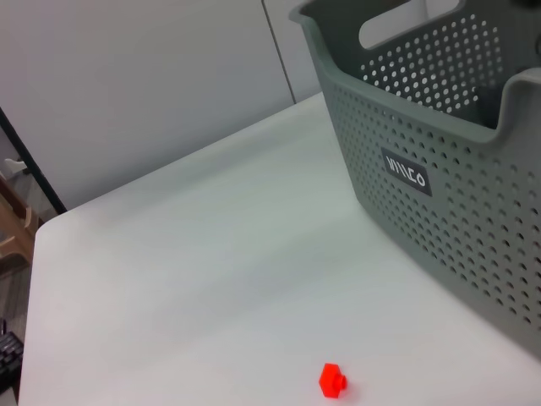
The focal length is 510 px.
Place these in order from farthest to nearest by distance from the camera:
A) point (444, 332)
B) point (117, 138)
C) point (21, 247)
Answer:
point (21, 247), point (117, 138), point (444, 332)

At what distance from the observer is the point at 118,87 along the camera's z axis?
28.88 inches

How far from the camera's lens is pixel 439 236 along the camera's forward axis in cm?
33.7

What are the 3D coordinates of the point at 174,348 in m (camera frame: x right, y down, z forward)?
(-0.084, 0.119, 0.427)

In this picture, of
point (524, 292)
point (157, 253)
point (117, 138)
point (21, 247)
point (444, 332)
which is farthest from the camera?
point (21, 247)

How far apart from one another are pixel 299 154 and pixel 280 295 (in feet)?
0.836

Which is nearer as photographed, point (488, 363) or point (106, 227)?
point (488, 363)

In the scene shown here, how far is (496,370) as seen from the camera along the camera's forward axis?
313 mm

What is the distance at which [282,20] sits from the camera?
75.5 cm

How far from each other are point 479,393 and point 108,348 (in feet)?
1.014

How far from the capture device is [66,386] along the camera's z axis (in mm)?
436

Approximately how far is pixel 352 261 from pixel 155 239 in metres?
0.254

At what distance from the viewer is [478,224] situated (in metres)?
0.286

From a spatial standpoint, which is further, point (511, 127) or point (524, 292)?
point (524, 292)

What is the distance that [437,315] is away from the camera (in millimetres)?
363

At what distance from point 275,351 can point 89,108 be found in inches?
19.84

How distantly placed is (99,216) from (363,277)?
0.415 meters

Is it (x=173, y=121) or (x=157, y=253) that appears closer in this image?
(x=157, y=253)

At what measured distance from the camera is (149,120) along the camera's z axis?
767mm

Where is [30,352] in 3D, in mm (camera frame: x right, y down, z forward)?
(-233, 139, 492)

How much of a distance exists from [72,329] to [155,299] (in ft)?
0.285

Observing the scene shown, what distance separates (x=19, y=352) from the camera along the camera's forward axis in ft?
2.647

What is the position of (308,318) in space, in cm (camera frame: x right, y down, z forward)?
(2.6, 8.8, 40.2)
